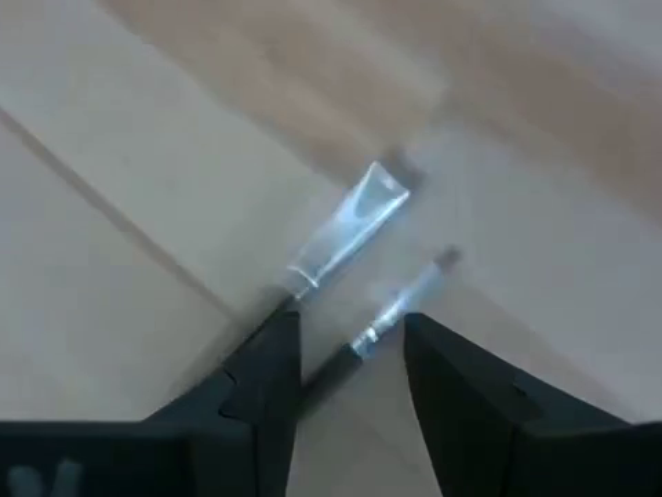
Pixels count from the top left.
Pixel (120, 354) is farther from the camera than pixel (61, 471) by 7.3cm.
The camera is separated from pixel (516, 410) by 6.1cm.
Seen from the camera, pixel (364, 340) lies at a depth of 10.7cm.
The depth at pixel (345, 93) is 12.2cm.
The distance from the camera to pixel (273, 326) is 9.3cm.
The camera sees pixel (646, 343) at a depth of 10.8cm.
